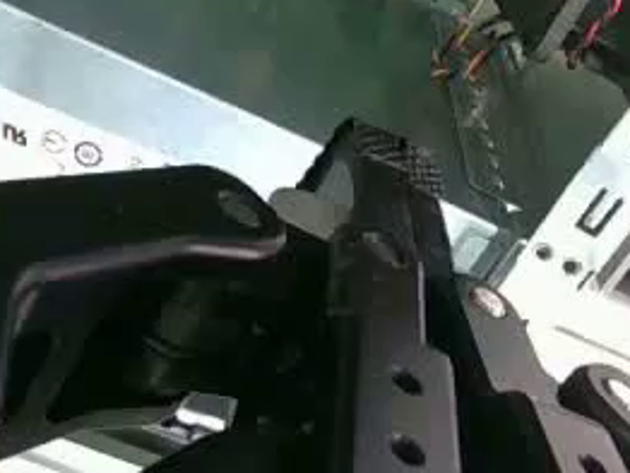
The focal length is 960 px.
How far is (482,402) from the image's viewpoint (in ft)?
0.36

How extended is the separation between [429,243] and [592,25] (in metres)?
0.09

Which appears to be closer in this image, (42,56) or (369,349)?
(369,349)

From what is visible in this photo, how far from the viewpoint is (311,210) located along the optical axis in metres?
0.14

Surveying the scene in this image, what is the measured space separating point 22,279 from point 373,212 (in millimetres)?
60

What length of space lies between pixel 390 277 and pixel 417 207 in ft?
0.09

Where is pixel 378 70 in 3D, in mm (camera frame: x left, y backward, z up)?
(-18, -274, 48)

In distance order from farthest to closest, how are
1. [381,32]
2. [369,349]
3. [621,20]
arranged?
[381,32] > [621,20] > [369,349]

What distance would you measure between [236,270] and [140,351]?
0.048 feet

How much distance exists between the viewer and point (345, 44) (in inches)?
11.00

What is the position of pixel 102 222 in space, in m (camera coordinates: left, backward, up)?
(0.023, -0.102, 0.002)

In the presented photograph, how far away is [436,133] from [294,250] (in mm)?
140

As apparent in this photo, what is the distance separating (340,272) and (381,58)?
178 millimetres

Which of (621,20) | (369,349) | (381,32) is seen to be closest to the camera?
(369,349)

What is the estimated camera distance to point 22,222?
96 mm

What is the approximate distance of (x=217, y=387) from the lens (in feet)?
0.37

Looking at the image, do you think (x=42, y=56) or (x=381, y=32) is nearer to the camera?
(x=42, y=56)

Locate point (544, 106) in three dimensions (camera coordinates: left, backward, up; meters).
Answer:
(-0.065, -0.272, 0.037)

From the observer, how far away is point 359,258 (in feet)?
0.39

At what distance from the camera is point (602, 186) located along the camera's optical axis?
20.4cm

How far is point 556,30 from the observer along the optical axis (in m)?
0.20

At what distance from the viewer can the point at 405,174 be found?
155mm
